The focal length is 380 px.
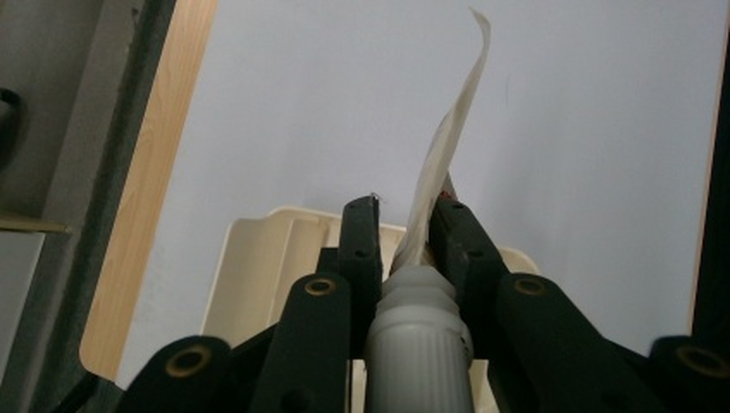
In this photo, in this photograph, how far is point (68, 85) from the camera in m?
1.366

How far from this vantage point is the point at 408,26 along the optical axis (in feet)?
1.199

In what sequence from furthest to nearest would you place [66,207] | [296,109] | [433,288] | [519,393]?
[66,207], [296,109], [433,288], [519,393]

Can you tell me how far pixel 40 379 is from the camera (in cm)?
127.1

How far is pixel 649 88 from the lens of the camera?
0.299m

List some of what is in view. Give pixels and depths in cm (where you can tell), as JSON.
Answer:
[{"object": "pouch", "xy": [445, 162]}, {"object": "tray", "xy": [259, 267], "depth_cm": 31.4}]

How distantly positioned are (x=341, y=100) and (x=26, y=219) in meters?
1.406

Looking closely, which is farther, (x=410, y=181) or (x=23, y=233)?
(x=23, y=233)

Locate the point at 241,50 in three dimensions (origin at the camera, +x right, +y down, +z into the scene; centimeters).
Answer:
(-13.8, -17.5, 41.6)

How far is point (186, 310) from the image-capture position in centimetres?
39.1

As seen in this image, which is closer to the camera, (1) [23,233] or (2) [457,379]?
(2) [457,379]

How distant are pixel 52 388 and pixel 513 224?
5.349 feet

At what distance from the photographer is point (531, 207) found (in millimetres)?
312

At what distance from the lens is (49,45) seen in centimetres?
141.5

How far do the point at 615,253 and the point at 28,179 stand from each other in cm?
178.4

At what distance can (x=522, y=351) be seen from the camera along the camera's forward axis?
0.061m

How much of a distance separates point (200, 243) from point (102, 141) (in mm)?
1198

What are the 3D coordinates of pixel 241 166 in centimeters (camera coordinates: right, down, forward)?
(-13.1, -4.3, 39.7)
